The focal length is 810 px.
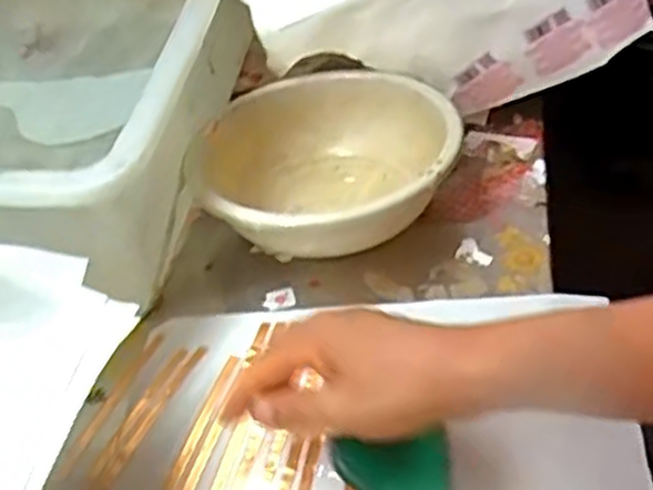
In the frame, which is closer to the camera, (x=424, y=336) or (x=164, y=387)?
(x=424, y=336)

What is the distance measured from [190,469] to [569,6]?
413 mm

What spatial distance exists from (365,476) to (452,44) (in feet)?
1.163

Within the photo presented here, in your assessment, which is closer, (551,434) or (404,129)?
(551,434)

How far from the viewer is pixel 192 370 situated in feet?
1.659

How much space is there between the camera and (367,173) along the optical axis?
0.642m

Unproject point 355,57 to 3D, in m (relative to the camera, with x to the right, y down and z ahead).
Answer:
(0.022, -0.145, 0.626)

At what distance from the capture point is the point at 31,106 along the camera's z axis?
633 mm

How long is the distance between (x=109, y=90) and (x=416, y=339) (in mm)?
371

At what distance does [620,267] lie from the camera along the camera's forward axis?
1572 mm

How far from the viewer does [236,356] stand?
508mm

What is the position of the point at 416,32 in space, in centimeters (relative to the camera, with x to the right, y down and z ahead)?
(6.6, -15.7, 60.2)

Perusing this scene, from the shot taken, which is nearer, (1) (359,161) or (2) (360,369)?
(2) (360,369)

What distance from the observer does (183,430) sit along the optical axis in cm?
47.2

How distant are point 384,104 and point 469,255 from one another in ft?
0.480

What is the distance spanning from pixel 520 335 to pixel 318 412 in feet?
0.324

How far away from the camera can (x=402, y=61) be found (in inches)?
24.40

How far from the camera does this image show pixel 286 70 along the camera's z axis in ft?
2.117

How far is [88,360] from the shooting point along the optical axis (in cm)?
39.1

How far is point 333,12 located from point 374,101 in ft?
0.244

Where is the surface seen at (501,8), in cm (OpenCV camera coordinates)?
(12.6, -17.1, 58.6)

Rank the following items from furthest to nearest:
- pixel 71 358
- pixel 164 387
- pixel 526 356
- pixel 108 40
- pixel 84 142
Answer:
pixel 108 40 → pixel 84 142 → pixel 164 387 → pixel 71 358 → pixel 526 356

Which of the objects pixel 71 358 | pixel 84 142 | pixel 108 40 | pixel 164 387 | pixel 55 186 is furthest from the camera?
pixel 108 40
